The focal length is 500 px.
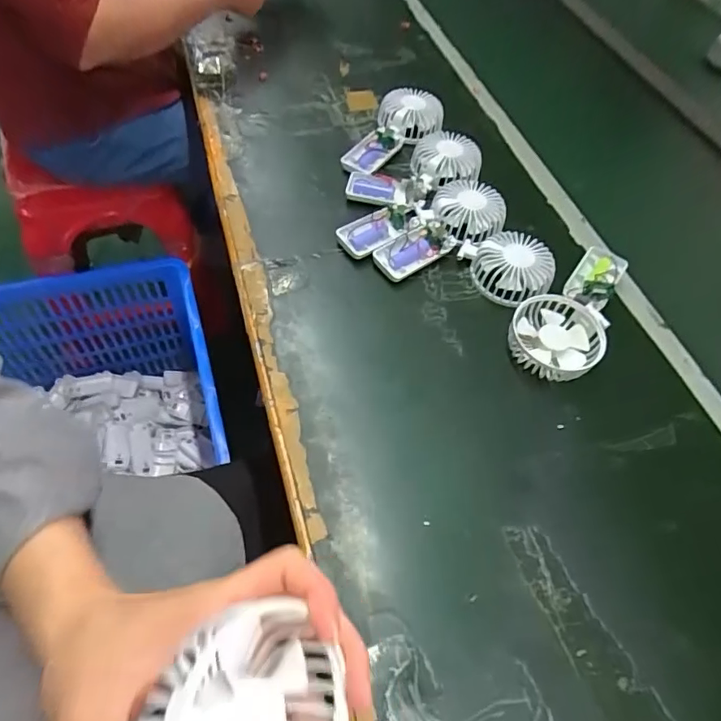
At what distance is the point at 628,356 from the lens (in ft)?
1.66

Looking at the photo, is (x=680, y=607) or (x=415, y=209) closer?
(x=680, y=607)

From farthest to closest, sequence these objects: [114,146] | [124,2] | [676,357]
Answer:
[114,146], [124,2], [676,357]

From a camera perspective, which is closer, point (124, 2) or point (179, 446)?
point (124, 2)

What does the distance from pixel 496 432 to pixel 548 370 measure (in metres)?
0.08

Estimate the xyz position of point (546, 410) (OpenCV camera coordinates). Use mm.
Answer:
(178, 48, 481)

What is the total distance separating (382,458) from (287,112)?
50.3cm

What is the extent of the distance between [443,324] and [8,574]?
0.40m

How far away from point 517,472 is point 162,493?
0.35 m

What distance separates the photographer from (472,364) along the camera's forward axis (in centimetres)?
50.2

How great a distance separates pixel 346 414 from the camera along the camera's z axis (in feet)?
1.51

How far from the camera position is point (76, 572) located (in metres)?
0.26

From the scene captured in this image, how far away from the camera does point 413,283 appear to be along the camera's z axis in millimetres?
550

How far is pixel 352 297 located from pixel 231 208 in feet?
0.61

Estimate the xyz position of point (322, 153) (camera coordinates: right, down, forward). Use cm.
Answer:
(-4.9, -26.9, 65.4)

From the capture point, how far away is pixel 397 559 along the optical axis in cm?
39.9

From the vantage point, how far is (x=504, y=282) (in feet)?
1.75

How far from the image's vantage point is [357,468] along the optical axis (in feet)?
1.42

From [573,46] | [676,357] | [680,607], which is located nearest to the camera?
[680,607]

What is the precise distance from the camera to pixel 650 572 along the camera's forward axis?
40.8 centimetres

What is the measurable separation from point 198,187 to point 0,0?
33.9cm

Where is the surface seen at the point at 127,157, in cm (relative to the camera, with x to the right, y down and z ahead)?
(-38.3, -33.5, 83.0)

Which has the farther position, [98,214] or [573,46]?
[573,46]
